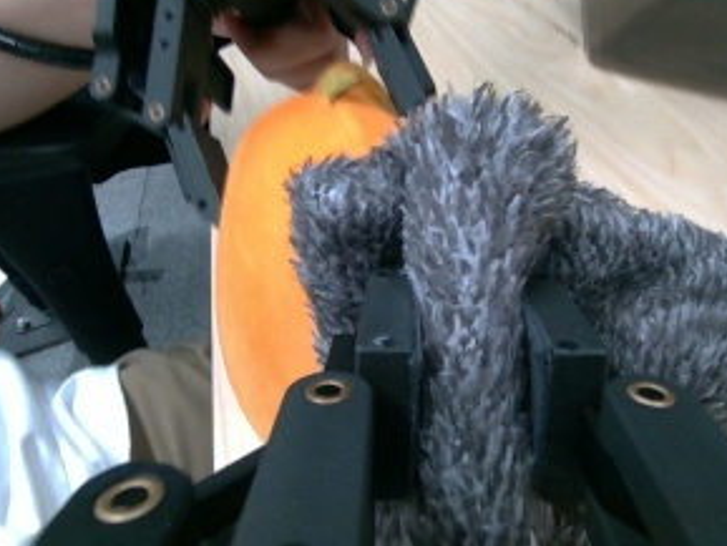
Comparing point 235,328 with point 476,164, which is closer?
point 476,164

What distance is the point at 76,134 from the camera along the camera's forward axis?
1.185ft

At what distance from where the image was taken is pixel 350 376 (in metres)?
0.070

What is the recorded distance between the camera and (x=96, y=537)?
0.051 metres

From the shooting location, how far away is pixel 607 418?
6.4cm

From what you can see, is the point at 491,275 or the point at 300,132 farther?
the point at 300,132

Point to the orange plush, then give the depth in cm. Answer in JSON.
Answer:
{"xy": [260, 250], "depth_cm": 13.3}

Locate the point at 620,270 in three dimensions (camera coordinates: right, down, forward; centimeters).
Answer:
(4.2, 0.0, 8.6)

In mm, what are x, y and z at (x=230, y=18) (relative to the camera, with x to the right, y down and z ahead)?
(-55, -105, 227)

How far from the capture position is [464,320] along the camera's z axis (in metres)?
0.075

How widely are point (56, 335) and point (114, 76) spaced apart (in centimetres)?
134.9

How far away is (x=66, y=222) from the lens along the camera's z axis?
43.3cm

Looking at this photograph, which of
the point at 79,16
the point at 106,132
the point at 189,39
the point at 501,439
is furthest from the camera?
the point at 106,132

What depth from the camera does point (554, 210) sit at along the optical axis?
0.083 m

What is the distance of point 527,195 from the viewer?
80 millimetres

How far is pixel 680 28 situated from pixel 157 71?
265 millimetres

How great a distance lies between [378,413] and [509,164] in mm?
41

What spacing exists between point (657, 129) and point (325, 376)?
0.924 ft
